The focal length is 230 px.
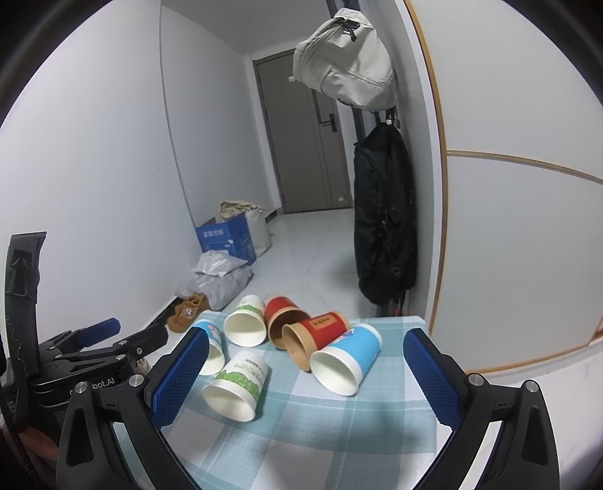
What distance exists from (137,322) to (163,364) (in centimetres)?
127.7

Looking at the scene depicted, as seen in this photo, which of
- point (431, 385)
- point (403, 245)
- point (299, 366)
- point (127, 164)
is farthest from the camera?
point (127, 164)

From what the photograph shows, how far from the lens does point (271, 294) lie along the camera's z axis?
1.290m

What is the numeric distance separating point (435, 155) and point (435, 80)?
12.6cm

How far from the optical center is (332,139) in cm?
226.1

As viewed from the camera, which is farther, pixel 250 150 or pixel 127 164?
pixel 250 150

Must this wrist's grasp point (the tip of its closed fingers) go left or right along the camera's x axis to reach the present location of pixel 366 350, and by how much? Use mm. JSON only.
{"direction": "right", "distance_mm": 71}

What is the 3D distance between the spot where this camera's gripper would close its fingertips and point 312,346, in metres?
0.173

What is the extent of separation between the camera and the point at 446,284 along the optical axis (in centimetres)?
38.4

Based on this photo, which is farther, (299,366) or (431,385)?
(299,366)

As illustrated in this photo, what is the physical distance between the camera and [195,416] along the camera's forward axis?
0.805 feet

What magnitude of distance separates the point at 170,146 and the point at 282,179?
1.585 m

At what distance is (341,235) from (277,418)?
5.760 feet

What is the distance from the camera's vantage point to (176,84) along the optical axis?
1106mm

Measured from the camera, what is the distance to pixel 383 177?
455mm

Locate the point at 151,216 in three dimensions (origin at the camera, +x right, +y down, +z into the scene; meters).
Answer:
(-0.897, -0.261, 1.096)

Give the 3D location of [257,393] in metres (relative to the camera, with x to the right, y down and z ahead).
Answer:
(-0.062, 0.161, 0.247)

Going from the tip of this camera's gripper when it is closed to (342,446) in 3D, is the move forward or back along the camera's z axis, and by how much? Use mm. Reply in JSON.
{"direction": "forward", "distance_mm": 65}

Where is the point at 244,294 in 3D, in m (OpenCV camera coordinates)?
(-0.377, 0.191, 1.330)

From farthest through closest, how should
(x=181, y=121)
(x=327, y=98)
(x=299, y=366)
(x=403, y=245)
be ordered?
(x=327, y=98) → (x=181, y=121) → (x=403, y=245) → (x=299, y=366)

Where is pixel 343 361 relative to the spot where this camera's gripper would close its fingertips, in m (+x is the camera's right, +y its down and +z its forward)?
(0.037, 0.072, 0.105)

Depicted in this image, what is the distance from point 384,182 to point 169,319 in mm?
1217

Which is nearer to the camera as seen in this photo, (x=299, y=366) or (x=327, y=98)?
(x=299, y=366)

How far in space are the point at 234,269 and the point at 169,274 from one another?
16.52 inches

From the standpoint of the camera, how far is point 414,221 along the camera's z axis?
50.9 centimetres

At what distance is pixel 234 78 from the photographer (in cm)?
177.6

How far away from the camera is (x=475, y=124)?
0.243 meters
